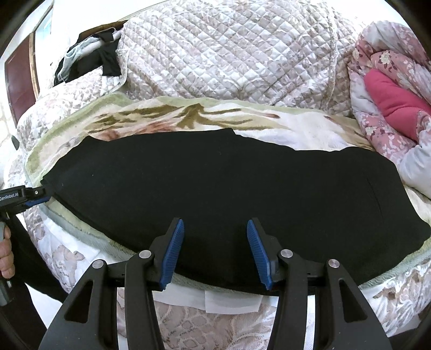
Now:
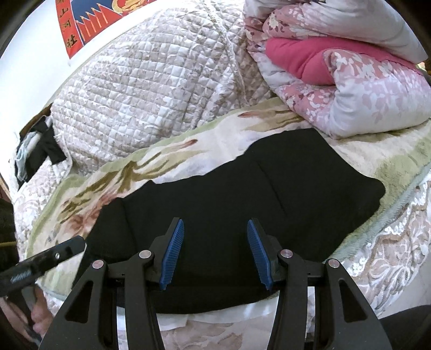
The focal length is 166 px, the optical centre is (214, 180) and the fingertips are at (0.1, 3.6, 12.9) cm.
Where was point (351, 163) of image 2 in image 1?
[413, 204]
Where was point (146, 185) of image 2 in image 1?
[222, 131]
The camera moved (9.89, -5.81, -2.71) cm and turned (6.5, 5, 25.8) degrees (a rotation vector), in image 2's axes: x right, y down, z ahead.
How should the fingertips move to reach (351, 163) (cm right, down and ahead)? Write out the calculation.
In image 1: (413, 204)
Lens distortion: too large to triangulate
Estimated depth ≈ 16.2 cm
Right of the camera ≈ 18.0 cm
Down from the camera ≈ -2.2 cm
Offset = (right, down, depth) - fingertips = (18.0, -2.2, 16.2) - (0.1, 3.6, 12.9) = (17.9, -5.8, 3.3) cm
Between the fingers? no
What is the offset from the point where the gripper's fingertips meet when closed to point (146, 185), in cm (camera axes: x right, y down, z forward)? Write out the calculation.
In image 1: (222, 131)
Lens distortion: too large to triangulate
Estimated depth ≈ 30.4 cm
Right of the camera ≈ -13.3 cm
Down from the camera ≈ 1.0 cm
Offset = (right, down, depth) - fingertips = (-13.3, 1.0, 30.4) - (0.1, 3.6, 12.9) = (-13.4, -2.6, 17.5) cm
Between the fingers? no
